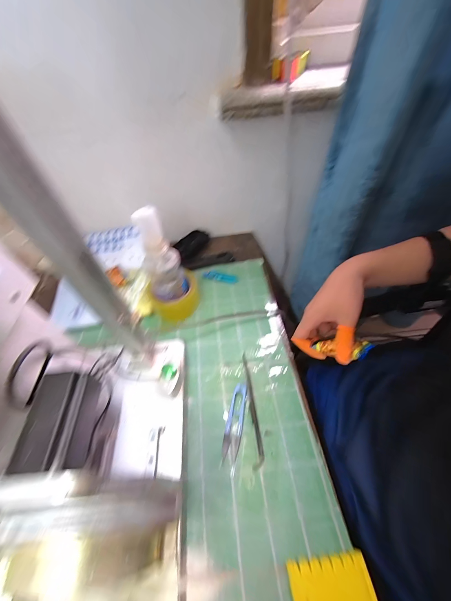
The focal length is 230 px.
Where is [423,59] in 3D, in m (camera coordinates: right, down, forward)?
(0.250, -0.304, 0.298)

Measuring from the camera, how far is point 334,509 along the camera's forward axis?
0.281 metres

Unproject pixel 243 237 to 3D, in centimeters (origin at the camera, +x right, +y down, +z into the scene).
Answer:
(4.7, -16.5, 61.0)

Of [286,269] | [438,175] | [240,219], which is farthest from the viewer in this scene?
[286,269]

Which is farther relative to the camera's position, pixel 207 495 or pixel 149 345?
pixel 149 345

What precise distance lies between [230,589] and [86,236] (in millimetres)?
658

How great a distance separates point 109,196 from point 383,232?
2.218 feet

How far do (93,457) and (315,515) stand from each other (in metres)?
0.284

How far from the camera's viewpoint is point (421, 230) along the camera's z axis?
1.713 feet

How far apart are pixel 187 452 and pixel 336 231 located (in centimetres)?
50.9

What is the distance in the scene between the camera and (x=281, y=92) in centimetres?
37.9

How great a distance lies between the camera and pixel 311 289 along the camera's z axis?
0.677 meters

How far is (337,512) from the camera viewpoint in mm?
280

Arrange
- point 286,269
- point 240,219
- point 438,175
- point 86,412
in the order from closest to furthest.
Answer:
point 86,412 → point 438,175 → point 240,219 → point 286,269

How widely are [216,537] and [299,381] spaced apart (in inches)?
8.68

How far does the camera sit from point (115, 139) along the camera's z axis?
506mm

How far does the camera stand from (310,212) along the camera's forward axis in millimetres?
552

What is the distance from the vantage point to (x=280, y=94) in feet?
1.246

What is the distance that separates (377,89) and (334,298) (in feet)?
1.041

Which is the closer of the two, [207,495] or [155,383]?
[207,495]

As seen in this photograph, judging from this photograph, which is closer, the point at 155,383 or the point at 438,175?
the point at 155,383

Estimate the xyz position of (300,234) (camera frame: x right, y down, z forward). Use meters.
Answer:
(0.198, -0.174, 0.616)

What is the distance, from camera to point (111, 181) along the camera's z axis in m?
0.583
